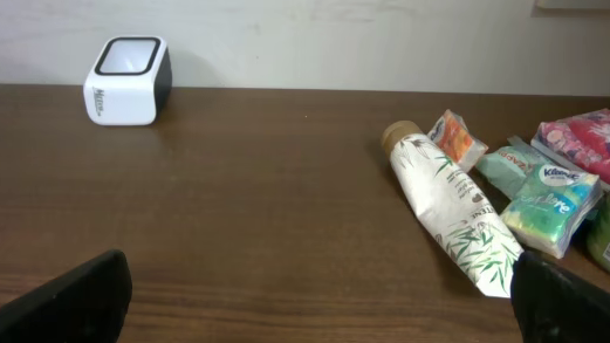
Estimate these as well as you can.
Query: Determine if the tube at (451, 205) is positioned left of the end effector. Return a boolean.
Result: False
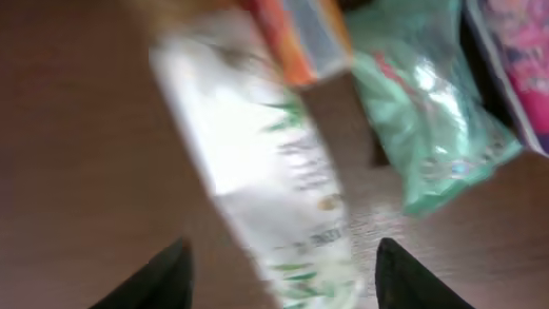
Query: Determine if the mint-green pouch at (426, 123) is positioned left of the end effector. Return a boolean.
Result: False
